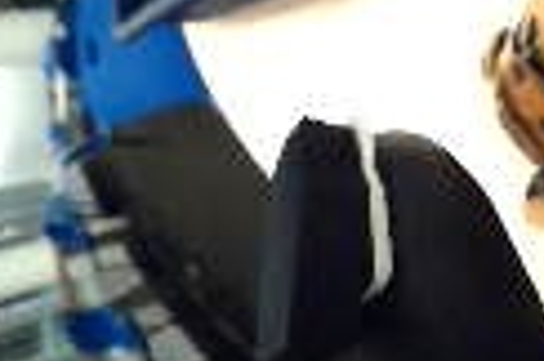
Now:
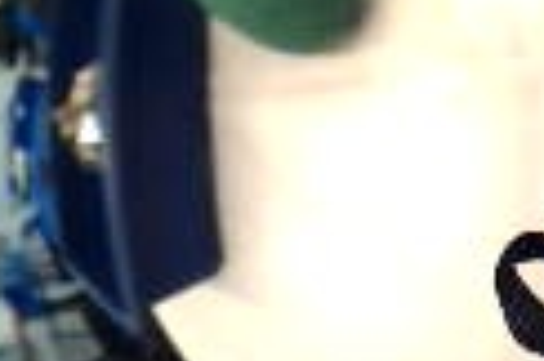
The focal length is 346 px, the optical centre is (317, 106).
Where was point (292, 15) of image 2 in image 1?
out of view
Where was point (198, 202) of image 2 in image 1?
out of view
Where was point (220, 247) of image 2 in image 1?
out of view
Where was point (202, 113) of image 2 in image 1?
out of view
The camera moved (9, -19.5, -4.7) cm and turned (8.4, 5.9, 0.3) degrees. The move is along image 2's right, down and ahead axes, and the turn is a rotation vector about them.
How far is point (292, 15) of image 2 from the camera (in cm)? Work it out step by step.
In image 1: out of view, so can't triangulate
Depth by eye ≈ 17.3 cm
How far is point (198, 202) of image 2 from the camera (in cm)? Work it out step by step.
In image 1: out of view, so can't triangulate
Depth by eye ≈ 26.6 cm
